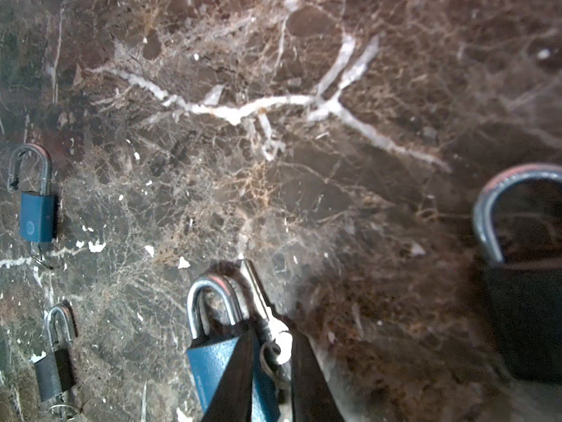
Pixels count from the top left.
Operator: From the camera's view, to reach the key at 276,333, which way must the dark padlock at 54,370 travel horizontally?
Robot: right
Operator: Work out the camera-relative left/right, up/down and forward/back move that takes the dark padlock at 54,370 to the spot where the steel shackle at 529,171 is.
Robot: right 23.0 cm, up 12.6 cm and back 12.4 cm
Operator: Relative to the photo, should the key at 276,333 be pushed down or up so it arrives at the steel shackle at 529,171?
Robot: up
